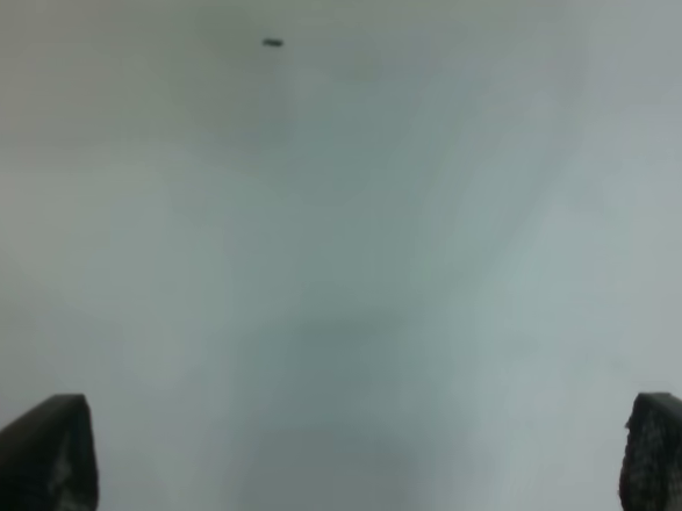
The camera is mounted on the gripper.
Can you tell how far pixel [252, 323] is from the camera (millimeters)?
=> About 310 mm.
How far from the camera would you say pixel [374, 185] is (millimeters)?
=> Estimated at 294 mm.
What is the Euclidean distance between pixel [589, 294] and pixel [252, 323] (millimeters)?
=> Straight line: 148 mm.
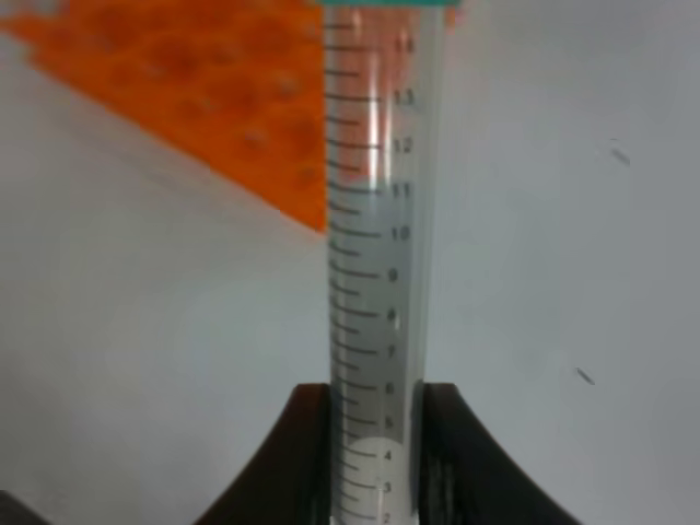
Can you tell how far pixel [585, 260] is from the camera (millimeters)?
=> About 378 mm.
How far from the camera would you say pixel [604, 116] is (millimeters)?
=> Estimated at 391 mm.
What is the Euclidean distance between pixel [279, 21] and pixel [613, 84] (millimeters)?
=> Straight line: 197 mm.
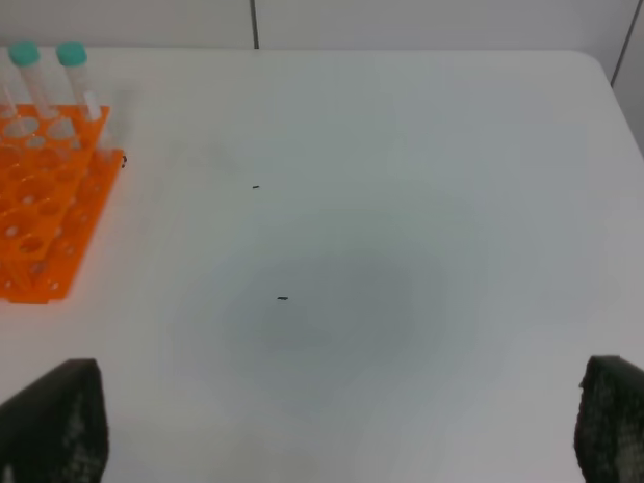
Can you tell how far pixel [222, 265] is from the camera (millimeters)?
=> About 478 mm.
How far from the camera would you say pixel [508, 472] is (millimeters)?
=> Estimated at 377 mm.
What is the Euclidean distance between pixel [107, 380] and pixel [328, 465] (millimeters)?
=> Straight line: 154 mm.
